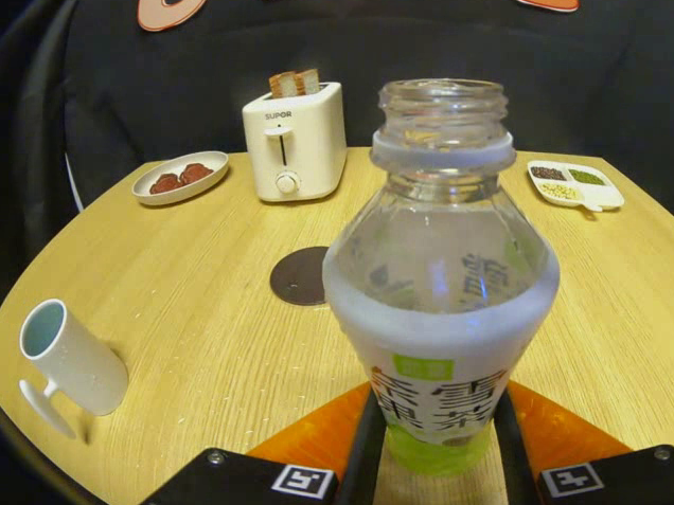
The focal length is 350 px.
**Find the depth of the worktop at [655, 325]. (in millimetres) Just the number.**
226

**Not the pixel distance, the real one: how far is the surface at [567, 128] from the coaster at [299, 274]? (in millimetres) Just the number.**
634

**How far does the surface at [427, 403] sit from the worktop at [655, 325]? (in millimetres) Just the number.**
311

